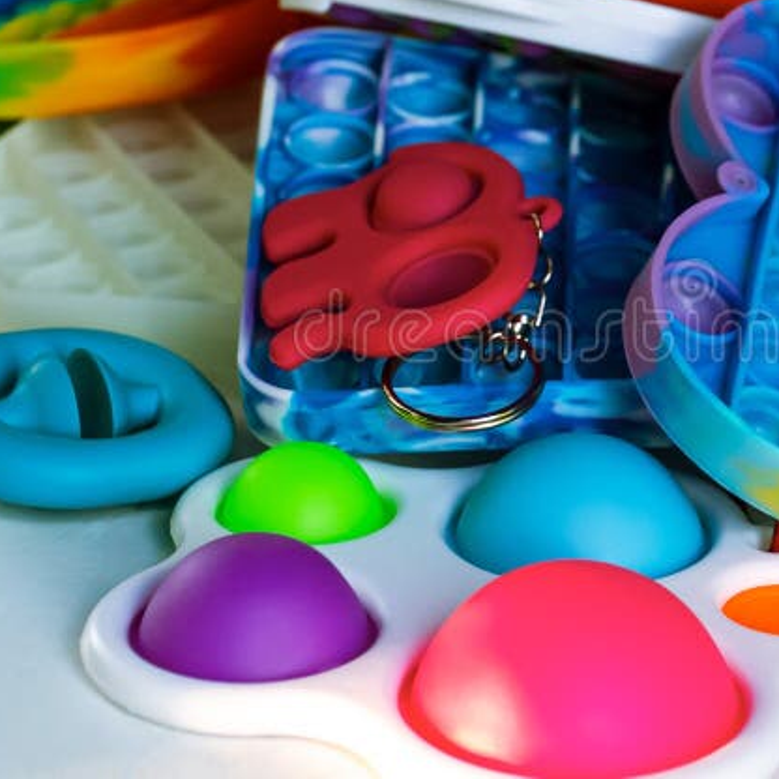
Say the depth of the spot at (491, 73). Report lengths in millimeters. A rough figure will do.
About 606 mm from the camera.
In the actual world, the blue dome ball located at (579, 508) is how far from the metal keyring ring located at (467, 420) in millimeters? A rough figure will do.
~34 mm
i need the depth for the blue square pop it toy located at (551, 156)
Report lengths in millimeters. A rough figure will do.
593 mm.
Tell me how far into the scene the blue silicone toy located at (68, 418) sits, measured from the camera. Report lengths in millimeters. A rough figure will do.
526 mm.
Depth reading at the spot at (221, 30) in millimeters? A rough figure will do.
The depth is 634 mm.
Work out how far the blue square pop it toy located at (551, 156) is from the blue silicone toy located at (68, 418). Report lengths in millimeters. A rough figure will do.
~119 mm
